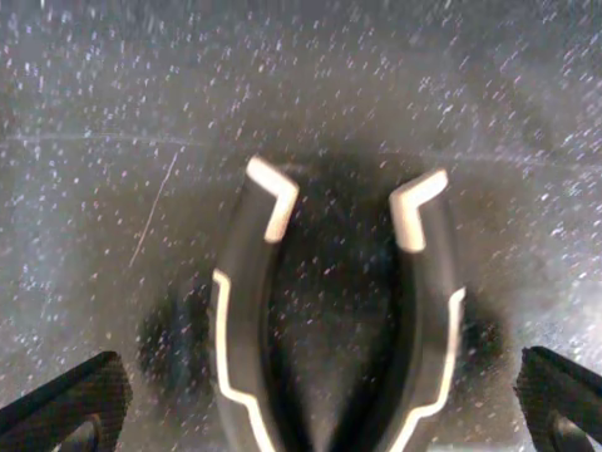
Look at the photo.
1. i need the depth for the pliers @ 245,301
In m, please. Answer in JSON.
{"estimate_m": 0.089}
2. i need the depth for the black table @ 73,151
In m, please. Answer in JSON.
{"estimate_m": 0.101}
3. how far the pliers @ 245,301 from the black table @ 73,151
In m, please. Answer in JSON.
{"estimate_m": 0.057}
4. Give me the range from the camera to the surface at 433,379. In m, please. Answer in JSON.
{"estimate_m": 0.089}
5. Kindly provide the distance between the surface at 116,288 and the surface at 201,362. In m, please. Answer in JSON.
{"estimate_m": 0.029}
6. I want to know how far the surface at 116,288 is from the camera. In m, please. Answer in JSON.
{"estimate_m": 0.104}
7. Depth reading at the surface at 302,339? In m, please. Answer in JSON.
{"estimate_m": 0.104}
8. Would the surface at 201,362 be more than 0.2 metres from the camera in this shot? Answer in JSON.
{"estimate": false}
